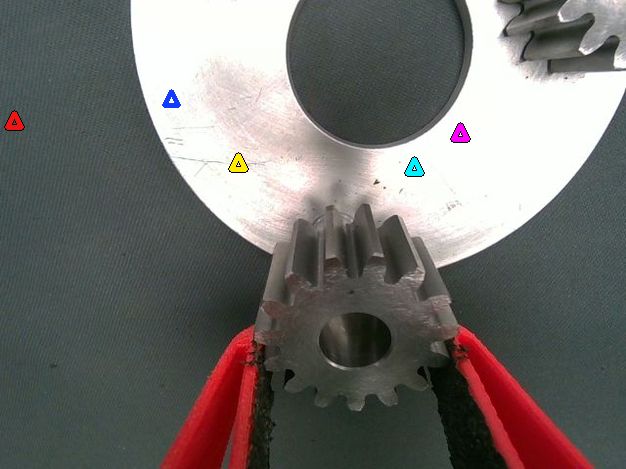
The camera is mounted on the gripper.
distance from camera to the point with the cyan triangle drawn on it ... 112 millimetres
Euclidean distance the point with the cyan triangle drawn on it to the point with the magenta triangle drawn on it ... 16 millimetres
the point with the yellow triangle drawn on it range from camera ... 114 millimetres
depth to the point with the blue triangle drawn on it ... 107 millimetres
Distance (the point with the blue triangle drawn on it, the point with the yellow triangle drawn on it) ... 26 millimetres
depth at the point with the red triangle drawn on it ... 119 millimetres
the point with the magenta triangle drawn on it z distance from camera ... 108 millimetres
